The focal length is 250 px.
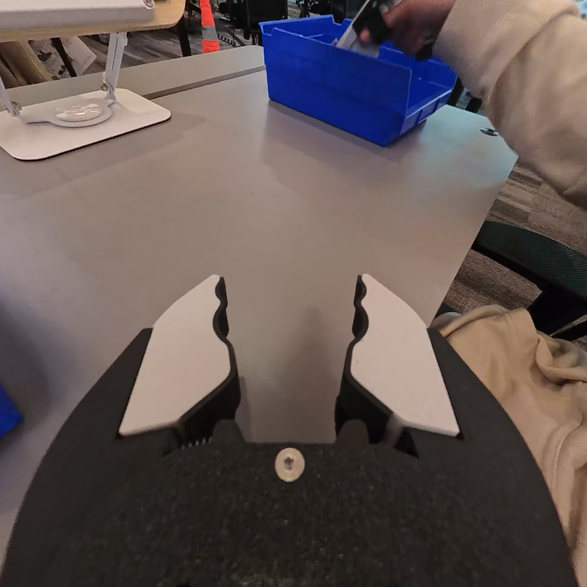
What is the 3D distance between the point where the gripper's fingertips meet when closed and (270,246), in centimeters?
12.5

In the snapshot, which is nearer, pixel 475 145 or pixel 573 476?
pixel 573 476

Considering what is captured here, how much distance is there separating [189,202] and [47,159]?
20.7cm

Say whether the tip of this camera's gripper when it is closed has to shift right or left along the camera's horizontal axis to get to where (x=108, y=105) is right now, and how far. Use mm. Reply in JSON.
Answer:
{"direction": "left", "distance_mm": 303}

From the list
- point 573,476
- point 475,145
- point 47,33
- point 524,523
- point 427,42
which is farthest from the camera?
point 475,145

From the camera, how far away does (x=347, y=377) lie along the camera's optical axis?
0.233 ft

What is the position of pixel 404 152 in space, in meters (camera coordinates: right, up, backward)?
(0.181, 0.231, -0.404)

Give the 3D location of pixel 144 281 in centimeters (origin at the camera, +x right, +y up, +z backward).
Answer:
(-13.5, 1.1, -22.2)

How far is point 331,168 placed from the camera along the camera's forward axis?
0.357m

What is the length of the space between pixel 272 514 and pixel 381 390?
0.039 m

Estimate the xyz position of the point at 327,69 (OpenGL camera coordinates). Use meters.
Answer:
(0.053, 0.347, -0.382)

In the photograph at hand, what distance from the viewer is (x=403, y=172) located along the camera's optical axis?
0.367 m

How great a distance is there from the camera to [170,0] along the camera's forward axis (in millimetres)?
323

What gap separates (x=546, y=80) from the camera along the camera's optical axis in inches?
10.78

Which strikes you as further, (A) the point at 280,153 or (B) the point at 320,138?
(B) the point at 320,138

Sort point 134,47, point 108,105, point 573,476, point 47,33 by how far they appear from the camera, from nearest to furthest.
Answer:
point 573,476 → point 47,33 → point 108,105 → point 134,47

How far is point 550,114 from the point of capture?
278mm

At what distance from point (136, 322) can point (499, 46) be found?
495 mm

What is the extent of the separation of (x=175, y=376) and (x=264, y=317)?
14.0 centimetres

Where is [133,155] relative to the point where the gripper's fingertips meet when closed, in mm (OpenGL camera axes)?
(-220, 181, -196)

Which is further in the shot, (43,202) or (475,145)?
(475,145)

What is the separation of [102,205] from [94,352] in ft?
0.596

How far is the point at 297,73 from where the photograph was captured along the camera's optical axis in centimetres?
41.9

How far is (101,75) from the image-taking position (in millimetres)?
493

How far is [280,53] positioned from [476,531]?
580 millimetres

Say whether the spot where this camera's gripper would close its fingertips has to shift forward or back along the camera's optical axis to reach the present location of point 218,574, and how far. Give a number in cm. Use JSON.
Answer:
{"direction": "back", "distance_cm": 10.6}

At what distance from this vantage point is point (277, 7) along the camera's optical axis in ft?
7.477
